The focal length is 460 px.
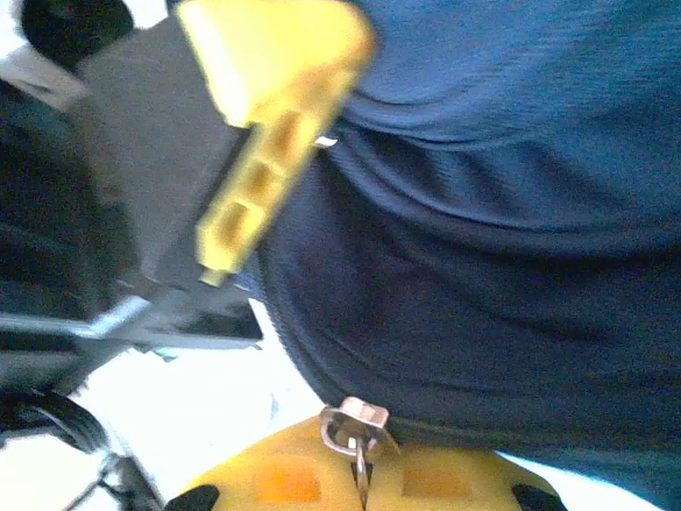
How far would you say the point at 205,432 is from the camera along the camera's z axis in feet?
1.158

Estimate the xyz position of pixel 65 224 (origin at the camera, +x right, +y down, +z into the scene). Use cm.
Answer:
(-5.9, -0.7, 10.0)

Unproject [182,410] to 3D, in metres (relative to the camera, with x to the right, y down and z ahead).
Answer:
(-0.133, 0.130, 0.385)

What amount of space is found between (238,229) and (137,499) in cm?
46.4

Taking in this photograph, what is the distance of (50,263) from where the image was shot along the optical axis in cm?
9.6

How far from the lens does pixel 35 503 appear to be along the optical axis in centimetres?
63.9

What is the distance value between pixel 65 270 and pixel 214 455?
28.9cm

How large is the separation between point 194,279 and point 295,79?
1.85 inches

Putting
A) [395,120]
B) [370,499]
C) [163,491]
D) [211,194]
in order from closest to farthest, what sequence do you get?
1. [370,499]
2. [211,194]
3. [395,120]
4. [163,491]

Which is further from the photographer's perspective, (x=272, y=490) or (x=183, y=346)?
(x=183, y=346)

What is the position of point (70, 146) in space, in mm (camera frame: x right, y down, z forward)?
(-62, -25, 107)

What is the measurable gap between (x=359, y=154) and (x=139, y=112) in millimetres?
58

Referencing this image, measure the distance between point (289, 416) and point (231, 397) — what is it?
0.228 feet

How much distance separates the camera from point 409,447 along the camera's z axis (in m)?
0.073

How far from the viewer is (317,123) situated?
0.103 m

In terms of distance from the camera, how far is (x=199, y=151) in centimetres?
8.7

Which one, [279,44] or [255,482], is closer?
[255,482]

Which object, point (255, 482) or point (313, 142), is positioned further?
point (313, 142)

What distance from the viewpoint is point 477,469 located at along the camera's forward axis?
0.066 metres

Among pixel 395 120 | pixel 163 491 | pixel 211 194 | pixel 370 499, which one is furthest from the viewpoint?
pixel 163 491

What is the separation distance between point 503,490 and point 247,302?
99mm

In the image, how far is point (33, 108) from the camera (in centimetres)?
11.2

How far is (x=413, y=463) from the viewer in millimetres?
69
